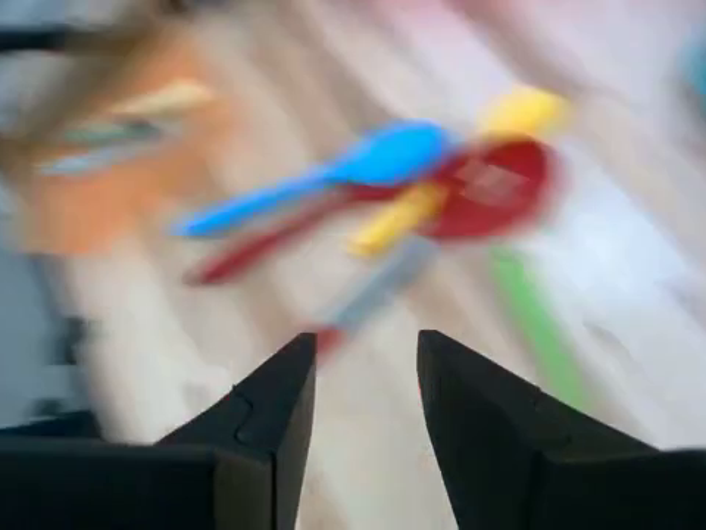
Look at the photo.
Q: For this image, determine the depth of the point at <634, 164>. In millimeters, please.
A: 360 mm
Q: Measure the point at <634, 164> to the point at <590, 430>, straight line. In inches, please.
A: 14.1 in
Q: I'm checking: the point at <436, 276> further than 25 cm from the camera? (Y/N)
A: Y
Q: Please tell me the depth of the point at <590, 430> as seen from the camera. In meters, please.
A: 0.064 m
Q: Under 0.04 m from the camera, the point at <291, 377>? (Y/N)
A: N
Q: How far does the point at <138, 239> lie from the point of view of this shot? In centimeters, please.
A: 50.6 cm
